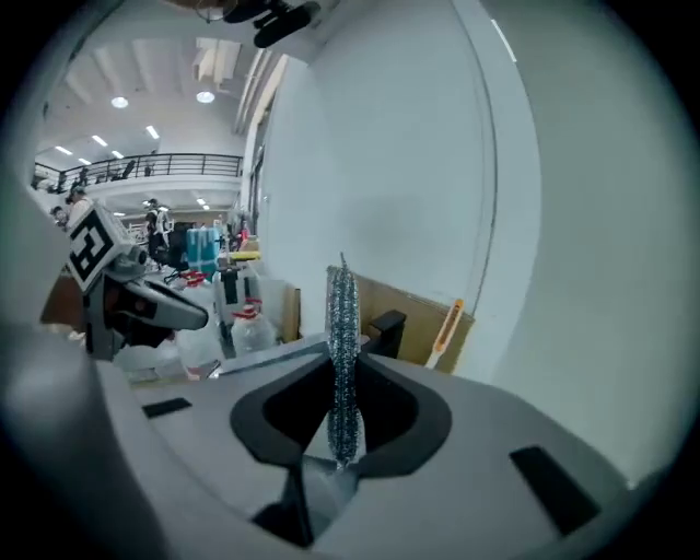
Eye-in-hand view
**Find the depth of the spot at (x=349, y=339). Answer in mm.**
About 102mm

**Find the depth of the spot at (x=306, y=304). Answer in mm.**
About 1023mm

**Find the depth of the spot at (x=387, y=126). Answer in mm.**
About 458mm

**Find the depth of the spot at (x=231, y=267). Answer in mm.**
About 1196mm

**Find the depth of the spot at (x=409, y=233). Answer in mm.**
About 451mm

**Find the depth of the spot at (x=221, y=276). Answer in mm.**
About 1056mm

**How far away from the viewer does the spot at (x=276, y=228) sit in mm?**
About 1454mm

